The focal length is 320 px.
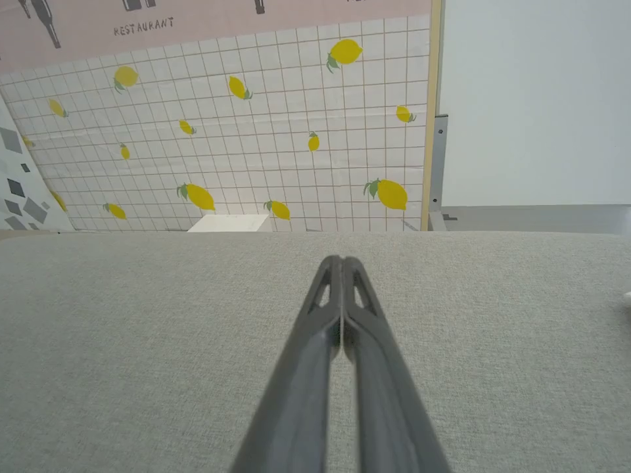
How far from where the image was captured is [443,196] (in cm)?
105.0

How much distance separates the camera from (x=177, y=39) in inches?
31.66

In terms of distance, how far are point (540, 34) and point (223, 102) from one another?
836 millimetres

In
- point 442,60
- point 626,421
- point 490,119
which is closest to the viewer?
point 626,421

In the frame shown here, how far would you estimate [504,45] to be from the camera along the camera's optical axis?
80.2 cm

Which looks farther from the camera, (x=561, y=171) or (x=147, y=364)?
(x=561, y=171)

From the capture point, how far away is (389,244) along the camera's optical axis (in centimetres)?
38.2

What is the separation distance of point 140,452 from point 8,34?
1.244m

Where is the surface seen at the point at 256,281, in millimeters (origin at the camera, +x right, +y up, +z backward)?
(-61, -47, -339)

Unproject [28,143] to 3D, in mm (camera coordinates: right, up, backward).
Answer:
(-954, 310, -1077)

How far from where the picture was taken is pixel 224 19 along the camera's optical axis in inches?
29.88

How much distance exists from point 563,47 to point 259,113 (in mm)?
803

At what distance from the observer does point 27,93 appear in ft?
3.199

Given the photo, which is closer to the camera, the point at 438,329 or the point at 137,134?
the point at 438,329

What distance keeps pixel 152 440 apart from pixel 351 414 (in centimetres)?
12.6

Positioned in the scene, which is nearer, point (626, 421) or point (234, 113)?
point (626, 421)

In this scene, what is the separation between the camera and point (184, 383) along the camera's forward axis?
0.778 ft

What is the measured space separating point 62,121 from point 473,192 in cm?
131.0

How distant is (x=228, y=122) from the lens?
89.0 centimetres

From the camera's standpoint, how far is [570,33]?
2.474ft

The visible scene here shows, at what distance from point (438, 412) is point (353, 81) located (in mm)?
745

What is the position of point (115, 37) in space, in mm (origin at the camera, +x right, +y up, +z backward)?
(-517, 516, -832)

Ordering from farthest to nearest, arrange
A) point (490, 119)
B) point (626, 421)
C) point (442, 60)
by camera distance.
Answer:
point (490, 119), point (442, 60), point (626, 421)
